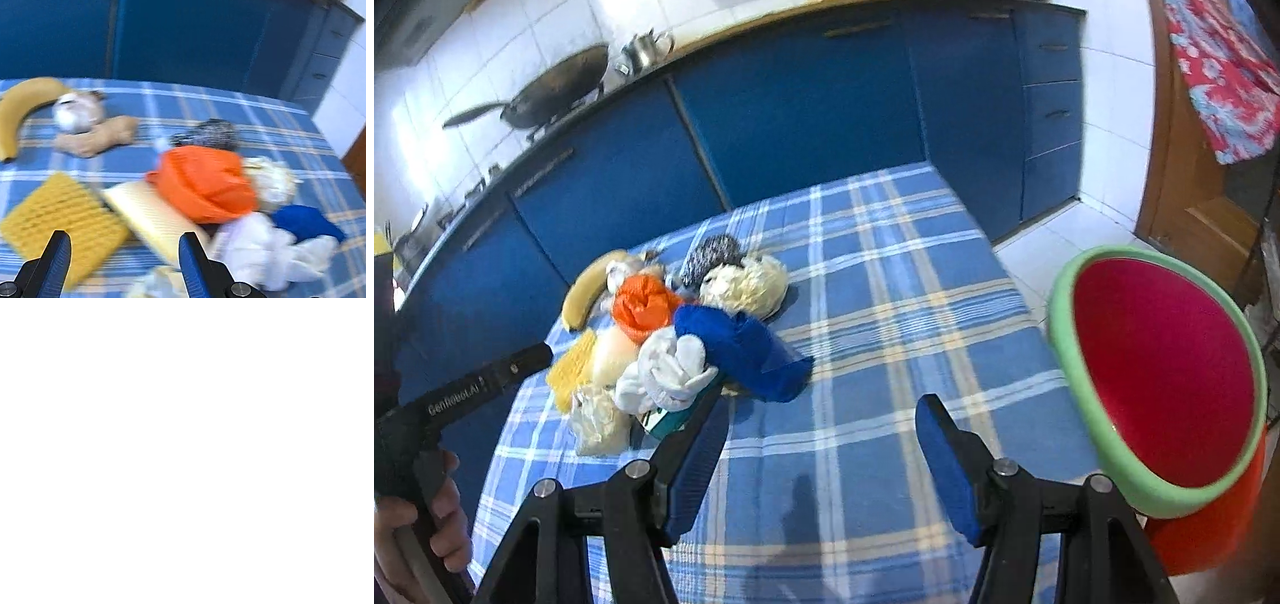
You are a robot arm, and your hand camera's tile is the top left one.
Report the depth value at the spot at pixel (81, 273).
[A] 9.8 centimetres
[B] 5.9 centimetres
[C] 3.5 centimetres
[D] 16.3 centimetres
D
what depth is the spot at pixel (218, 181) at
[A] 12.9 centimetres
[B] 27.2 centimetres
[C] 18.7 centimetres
C
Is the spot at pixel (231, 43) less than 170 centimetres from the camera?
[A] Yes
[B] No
A
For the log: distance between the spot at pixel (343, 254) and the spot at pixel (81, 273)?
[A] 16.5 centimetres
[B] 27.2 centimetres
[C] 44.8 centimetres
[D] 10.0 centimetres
B
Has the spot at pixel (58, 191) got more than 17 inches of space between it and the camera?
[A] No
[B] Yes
A
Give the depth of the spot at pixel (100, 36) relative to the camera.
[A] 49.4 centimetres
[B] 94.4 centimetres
A
